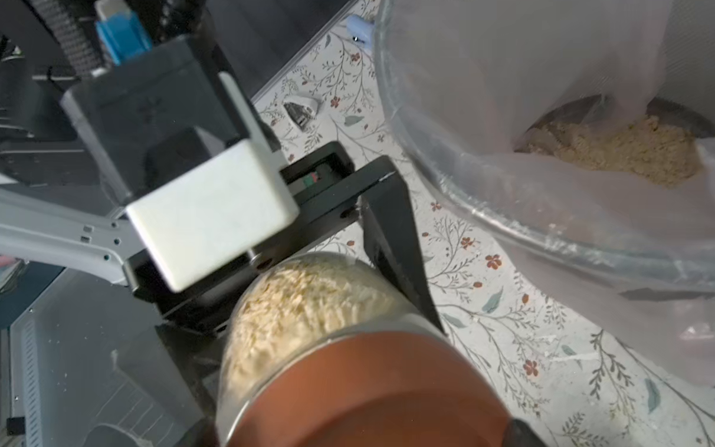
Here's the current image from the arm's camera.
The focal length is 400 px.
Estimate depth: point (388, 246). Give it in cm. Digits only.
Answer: 16.3
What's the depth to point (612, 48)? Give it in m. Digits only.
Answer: 0.308
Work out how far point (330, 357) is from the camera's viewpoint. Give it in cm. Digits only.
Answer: 8.8
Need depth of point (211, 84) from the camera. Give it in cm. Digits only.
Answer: 8.6
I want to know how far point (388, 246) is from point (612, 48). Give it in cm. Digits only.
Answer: 27.7
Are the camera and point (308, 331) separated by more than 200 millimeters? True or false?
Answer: False.
